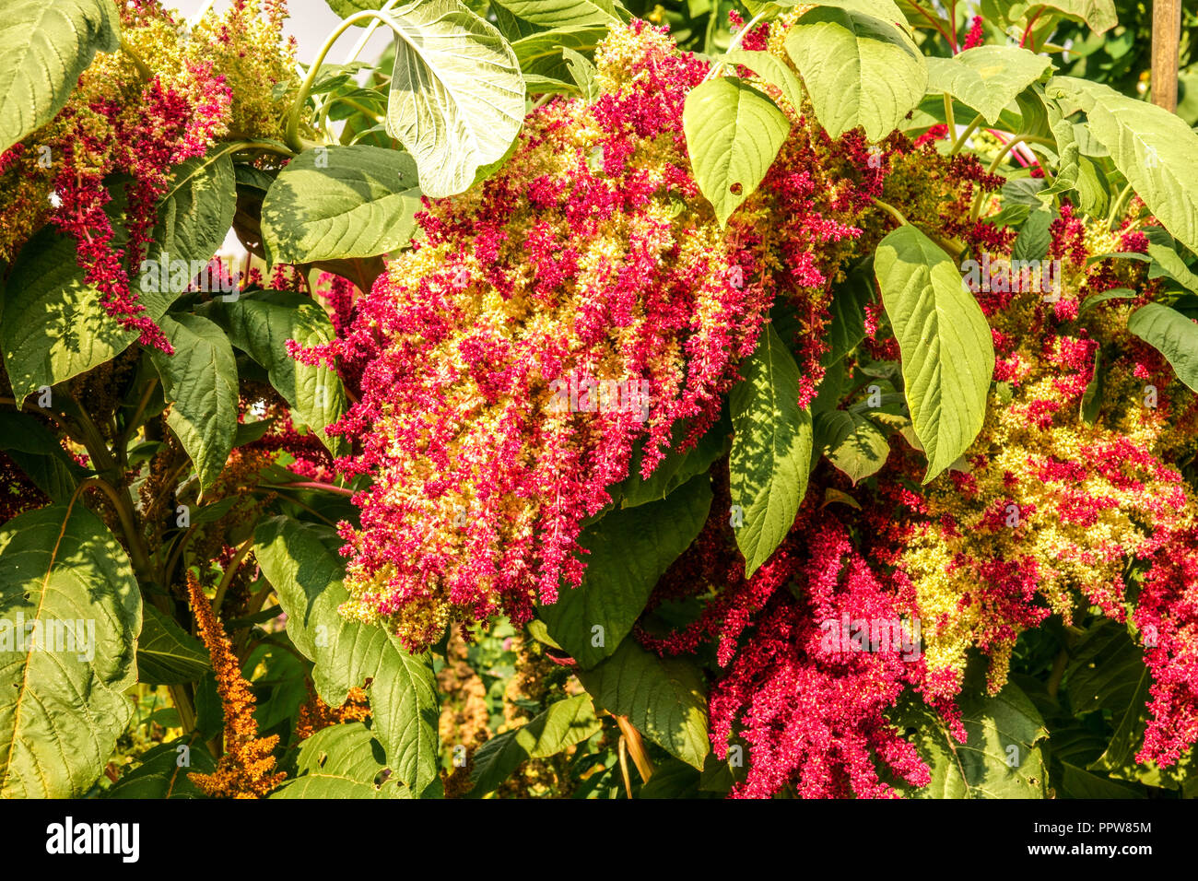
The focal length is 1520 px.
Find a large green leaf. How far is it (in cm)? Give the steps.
Pixel: (350, 646)
Endpoints: (266, 519), (436, 778)
Apparent size = sqrt((436 - 266)^2 + (778 - 519)^2) = 310 px
True size: about 19.5 cm
Depth = focal length * true size / apparent size = 1520 * 19.5 / 310 = 95.6 cm
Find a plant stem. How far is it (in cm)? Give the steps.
Pixel: (316, 71)
Endpoints: (287, 142), (367, 10)
Apparent size = sqrt((367 - 287)^2 + (142 - 10)^2) = 154 px
True size: about 9.9 cm
Depth = focal length * true size / apparent size = 1520 * 9.9 / 154 = 97.7 cm
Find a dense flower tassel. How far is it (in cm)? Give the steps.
Pixel: (238, 716)
Endpoints: (194, 574), (252, 797)
Apparent size = sqrt((252 - 194)^2 + (797 - 574)^2) = 230 px
True size: about 15.4 cm
Depth = focal length * true size / apparent size = 1520 * 15.4 / 230 = 101.8 cm
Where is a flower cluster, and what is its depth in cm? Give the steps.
Pixel: (564, 314)
Endpoints: (344, 611), (799, 123)
Apparent size = sqrt((799 - 344)^2 + (611 - 123)^2) = 667 px
True size: about 38.4 cm
Depth = focal length * true size / apparent size = 1520 * 38.4 / 667 = 87.5 cm
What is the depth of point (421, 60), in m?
0.928
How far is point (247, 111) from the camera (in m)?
0.970
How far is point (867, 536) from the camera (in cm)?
102.2
